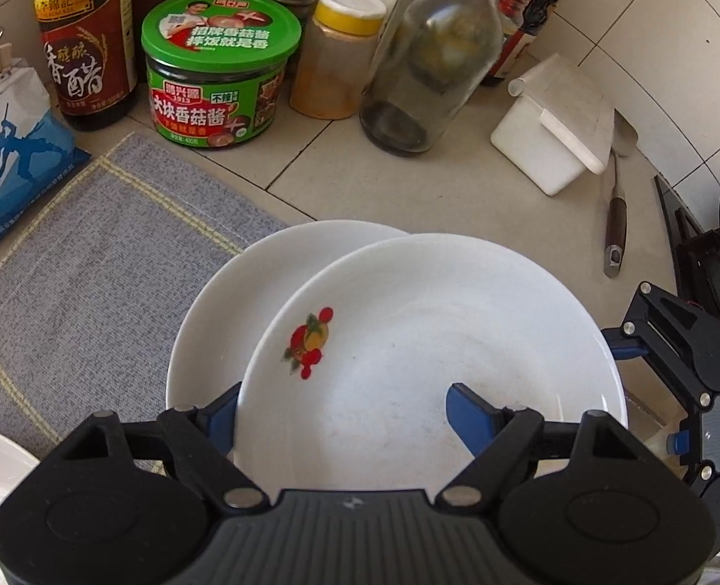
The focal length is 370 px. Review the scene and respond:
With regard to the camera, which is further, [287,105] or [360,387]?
[287,105]

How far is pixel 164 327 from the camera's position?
176mm

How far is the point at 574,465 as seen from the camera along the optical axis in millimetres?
63

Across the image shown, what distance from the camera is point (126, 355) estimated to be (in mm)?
164

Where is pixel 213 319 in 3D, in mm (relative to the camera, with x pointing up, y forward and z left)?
(-12, 157, 66)

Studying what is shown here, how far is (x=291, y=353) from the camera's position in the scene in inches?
5.52

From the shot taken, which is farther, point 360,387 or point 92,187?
point 92,187

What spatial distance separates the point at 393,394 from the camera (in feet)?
0.53

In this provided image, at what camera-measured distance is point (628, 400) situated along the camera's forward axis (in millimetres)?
272

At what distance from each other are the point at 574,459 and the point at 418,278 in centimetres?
11.0

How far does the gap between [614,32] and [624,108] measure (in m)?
0.16

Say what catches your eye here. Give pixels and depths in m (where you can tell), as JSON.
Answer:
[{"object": "vinegar bottle", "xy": [82, 46], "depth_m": 0.141}, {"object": "white box", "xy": [555, 124], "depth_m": 0.263}, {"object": "glass bottle", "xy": [431, 59]}, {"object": "green-lidded jar", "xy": [217, 74], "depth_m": 0.173}]

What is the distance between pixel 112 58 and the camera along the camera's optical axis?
16.7 cm

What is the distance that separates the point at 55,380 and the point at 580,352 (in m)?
0.27

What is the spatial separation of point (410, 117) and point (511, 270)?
14.7cm

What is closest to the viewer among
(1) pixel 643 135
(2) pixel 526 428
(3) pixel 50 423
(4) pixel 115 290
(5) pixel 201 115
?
(2) pixel 526 428

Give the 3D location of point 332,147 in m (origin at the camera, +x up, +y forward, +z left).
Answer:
(0.109, 0.264, 0.020)

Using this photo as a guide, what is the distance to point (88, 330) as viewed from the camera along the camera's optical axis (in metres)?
0.16
